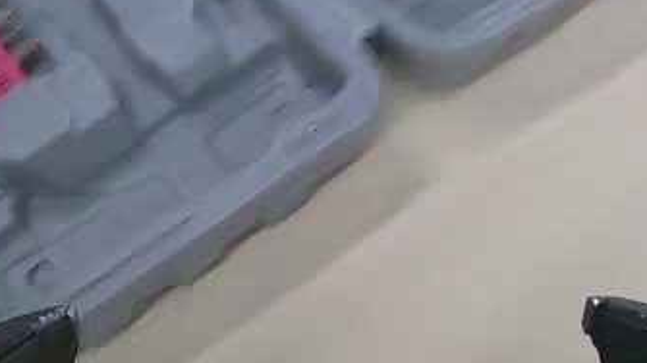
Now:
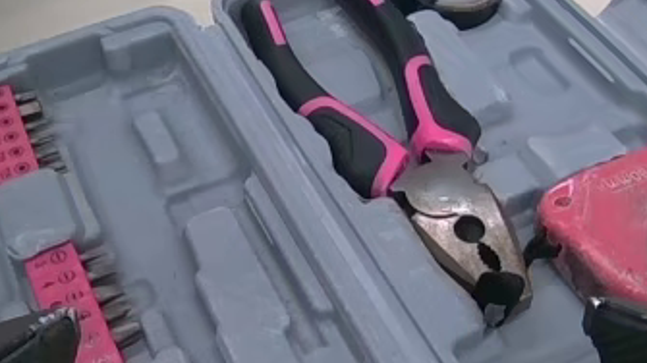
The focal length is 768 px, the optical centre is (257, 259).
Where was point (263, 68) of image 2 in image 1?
out of view
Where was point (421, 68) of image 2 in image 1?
out of view
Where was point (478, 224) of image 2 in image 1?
out of view
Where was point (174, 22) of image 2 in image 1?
out of view
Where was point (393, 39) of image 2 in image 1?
out of view
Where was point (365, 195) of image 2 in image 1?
out of view
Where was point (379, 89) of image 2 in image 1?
out of view
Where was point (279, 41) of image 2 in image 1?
out of view
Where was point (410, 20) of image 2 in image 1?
out of view
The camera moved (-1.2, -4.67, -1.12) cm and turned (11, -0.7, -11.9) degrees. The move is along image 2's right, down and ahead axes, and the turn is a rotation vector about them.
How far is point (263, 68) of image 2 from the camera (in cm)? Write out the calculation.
Same point in image 1: out of view, so can't triangulate
Depth by eye: about 27.3 cm
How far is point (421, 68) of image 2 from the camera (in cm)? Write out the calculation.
Same point in image 1: out of view, so can't triangulate
Depth by eye: about 26.1 cm
